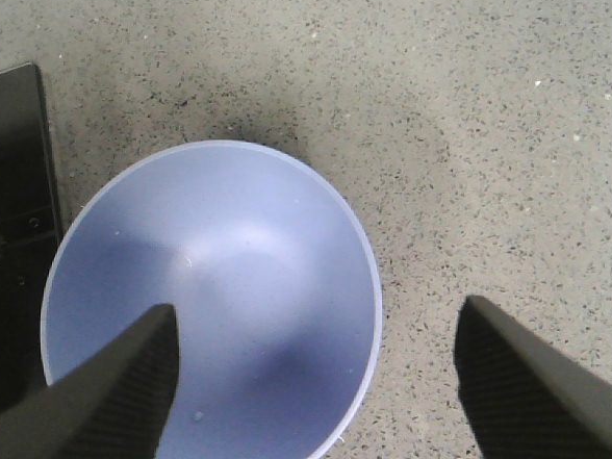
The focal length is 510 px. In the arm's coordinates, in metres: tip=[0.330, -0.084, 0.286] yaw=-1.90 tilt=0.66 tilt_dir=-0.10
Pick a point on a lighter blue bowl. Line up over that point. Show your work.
Lighter blue bowl: pixel (226, 230)
Where the gripper would land: (365, 339)
Offset right in the picture ~ -0.080 m
Offset up in the picture ~ 0.062 m
Picture right, in the arm's axes = (cos(yaw), sin(yaw)) = (cos(-1.90), sin(-1.90)) = (-0.323, -0.946)
Picture up, in the arm's axes = (-sin(yaw), cos(yaw)) = (0.946, -0.323)
Move = offset right * picture right + offset up * picture up = -0.080 * (-0.323, -0.946) + 0.062 * (0.946, -0.323) = (0.084, 0.056) m
Goal = tip + move = (0.330, -0.084) + (0.084, 0.056) = (0.414, -0.028) m
Distance to move = sqrt(0.084**2 + 0.056**2) = 0.101 m
Lined up already (within 0.02 m)? 0.101 >= 0.02, so no
